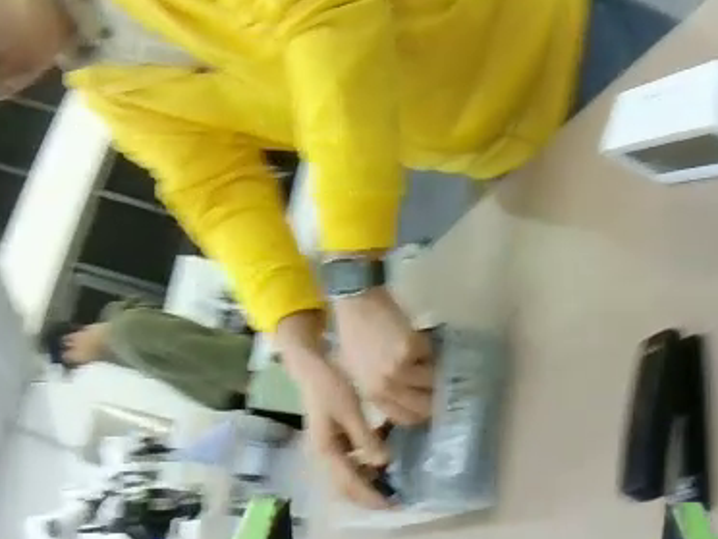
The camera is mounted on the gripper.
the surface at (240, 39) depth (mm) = 717
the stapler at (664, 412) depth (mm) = 392
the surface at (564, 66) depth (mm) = 787
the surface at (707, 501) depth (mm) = 373
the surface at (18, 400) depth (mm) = 5270
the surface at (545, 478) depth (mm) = 559
